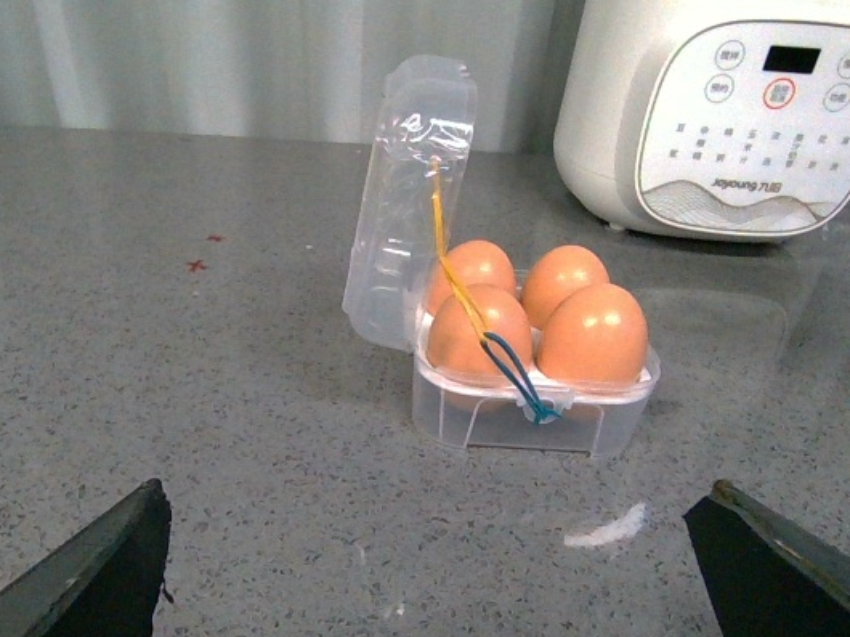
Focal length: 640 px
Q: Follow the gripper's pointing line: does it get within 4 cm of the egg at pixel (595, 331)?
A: No.
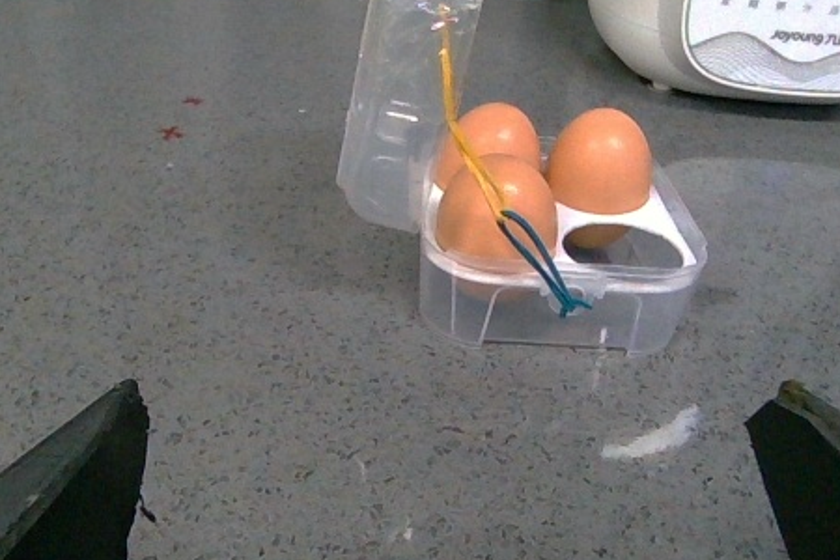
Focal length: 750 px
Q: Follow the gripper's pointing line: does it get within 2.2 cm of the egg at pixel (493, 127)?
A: No.
